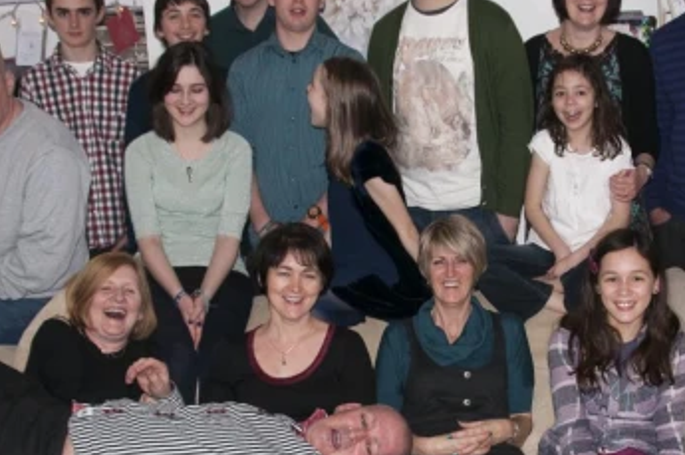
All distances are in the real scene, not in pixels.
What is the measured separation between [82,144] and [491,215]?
142cm

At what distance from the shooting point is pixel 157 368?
335 cm

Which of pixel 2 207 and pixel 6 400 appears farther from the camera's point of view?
pixel 2 207

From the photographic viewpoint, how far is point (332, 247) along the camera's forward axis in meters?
3.78

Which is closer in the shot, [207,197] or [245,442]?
[245,442]

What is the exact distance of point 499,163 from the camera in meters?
3.94

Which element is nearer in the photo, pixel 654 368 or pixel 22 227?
pixel 654 368

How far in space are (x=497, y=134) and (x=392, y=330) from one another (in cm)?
92

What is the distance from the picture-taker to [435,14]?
3.96 m

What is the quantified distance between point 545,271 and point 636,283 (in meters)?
0.69

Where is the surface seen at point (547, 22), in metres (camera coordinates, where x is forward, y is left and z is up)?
(4.63, -0.74, 0.74)

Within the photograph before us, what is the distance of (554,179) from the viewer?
380 cm

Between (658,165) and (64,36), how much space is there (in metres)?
2.01

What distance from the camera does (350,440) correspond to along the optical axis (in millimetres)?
2882

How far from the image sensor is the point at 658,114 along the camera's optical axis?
3970mm

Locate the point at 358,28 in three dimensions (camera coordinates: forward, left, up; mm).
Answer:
(4799, -63, 734)

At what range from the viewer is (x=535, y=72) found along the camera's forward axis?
3.98m

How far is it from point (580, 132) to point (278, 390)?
121cm

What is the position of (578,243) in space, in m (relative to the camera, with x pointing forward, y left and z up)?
(3.78, -0.71, -0.05)

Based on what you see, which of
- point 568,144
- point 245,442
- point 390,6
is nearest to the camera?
point 245,442

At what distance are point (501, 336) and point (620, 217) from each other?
67 cm

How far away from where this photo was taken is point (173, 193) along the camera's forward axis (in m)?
3.93

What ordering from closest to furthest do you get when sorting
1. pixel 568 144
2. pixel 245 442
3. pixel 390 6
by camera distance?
pixel 245 442 → pixel 568 144 → pixel 390 6
